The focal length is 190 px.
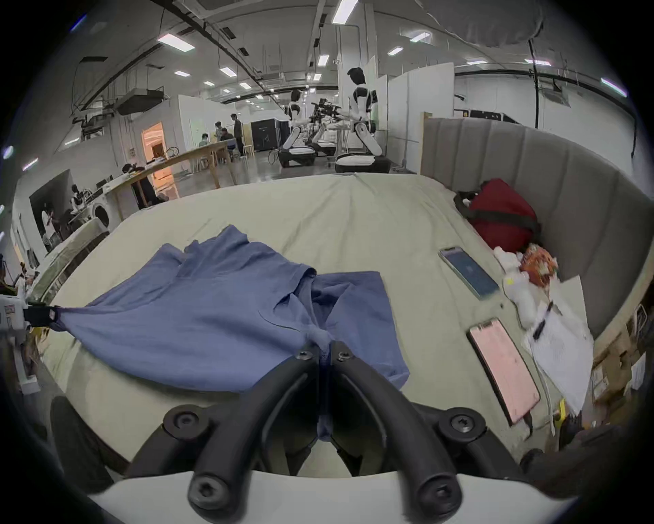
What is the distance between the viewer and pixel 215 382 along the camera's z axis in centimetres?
14.3

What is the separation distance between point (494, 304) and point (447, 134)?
0.79m

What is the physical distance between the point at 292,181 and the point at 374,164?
165.0cm

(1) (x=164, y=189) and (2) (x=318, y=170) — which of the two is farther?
(1) (x=164, y=189)

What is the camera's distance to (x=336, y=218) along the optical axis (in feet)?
1.69

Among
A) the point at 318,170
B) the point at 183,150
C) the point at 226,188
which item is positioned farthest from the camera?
the point at 183,150

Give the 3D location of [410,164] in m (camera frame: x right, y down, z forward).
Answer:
(1.371, -1.592, 2.732)

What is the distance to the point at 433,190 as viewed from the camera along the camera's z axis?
0.71m

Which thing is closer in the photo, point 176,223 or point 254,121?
point 176,223

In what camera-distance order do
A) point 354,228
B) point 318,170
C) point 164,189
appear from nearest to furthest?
1. point 354,228
2. point 318,170
3. point 164,189

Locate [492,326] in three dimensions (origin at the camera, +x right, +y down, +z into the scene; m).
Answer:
(0.259, 0.101, 0.218)

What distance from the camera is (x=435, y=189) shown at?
2.346 ft

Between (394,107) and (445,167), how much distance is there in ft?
10.27

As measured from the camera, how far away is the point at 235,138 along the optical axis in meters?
5.14

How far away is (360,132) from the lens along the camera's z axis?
6.707 ft

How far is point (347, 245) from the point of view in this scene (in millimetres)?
407

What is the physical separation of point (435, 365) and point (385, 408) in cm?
19.1

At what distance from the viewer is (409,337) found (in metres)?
0.23

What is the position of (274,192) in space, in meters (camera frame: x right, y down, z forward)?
(-0.221, -0.293, 0.763)

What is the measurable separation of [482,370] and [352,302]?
0.685ft

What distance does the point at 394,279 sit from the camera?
1.053 feet

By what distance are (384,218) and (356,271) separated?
0.23 meters

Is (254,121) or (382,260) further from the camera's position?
(254,121)
